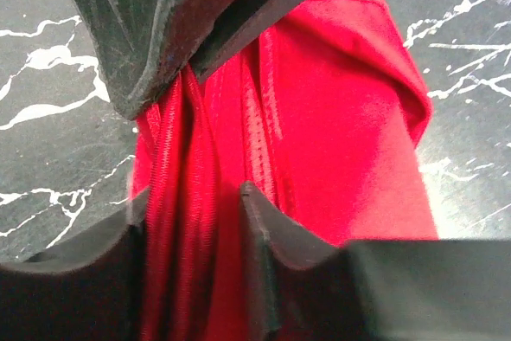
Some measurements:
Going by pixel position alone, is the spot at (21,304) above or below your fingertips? In the frame, the spot at (21,304) is below the fingertips.
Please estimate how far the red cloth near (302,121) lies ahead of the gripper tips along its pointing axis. 0.030 m forward.
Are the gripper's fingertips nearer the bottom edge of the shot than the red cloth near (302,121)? Yes.
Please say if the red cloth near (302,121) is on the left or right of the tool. The answer is right.
